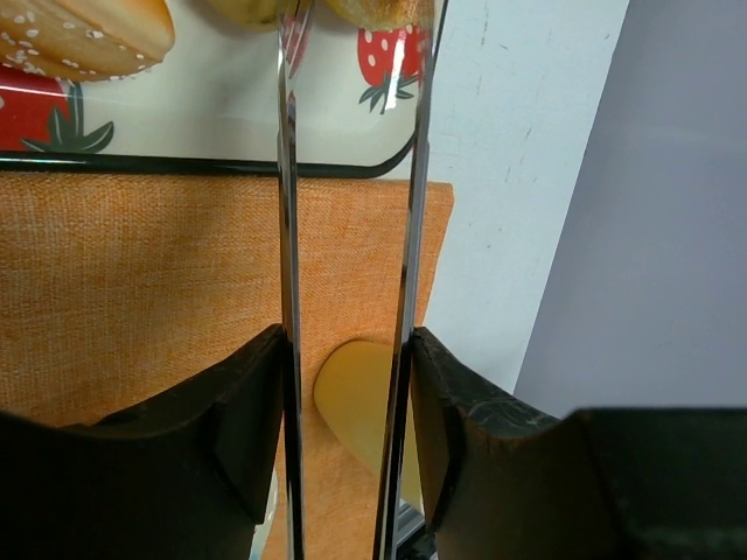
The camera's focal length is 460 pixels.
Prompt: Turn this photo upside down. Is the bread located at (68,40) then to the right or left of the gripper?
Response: Right.

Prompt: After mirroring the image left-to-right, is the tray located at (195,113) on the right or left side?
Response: Right.

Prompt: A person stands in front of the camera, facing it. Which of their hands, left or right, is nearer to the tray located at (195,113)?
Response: Right.

